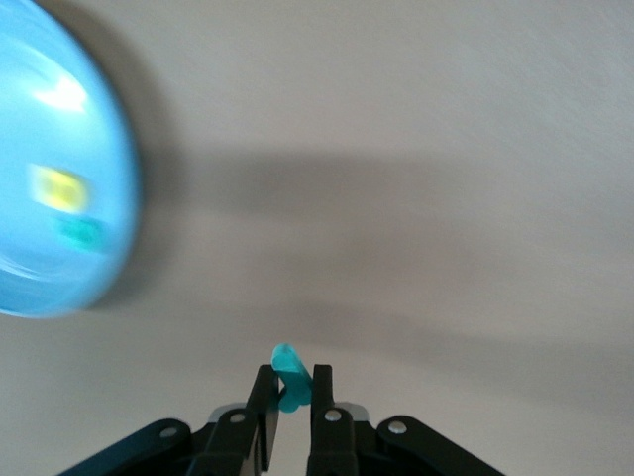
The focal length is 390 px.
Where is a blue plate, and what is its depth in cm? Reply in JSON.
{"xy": [69, 166], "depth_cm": 23.0}
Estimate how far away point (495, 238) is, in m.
0.19
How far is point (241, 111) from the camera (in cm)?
19.9
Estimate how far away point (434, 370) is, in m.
0.21
